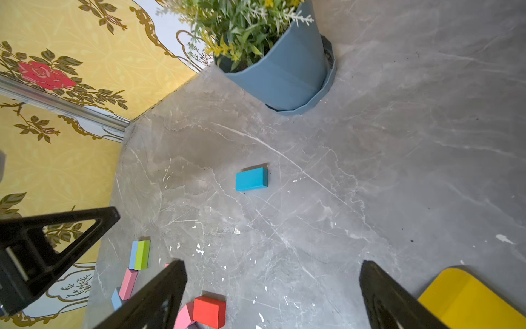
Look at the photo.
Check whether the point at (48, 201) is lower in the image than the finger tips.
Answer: no
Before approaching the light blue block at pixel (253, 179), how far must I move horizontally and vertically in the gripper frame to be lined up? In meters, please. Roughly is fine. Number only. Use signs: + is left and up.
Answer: (0.03, -0.07)
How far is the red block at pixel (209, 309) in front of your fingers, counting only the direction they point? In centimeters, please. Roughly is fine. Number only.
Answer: 11
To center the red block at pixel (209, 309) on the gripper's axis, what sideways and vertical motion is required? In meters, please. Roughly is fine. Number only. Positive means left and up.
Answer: (0.10, -0.24)
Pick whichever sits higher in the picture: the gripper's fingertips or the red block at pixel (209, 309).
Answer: the gripper's fingertips
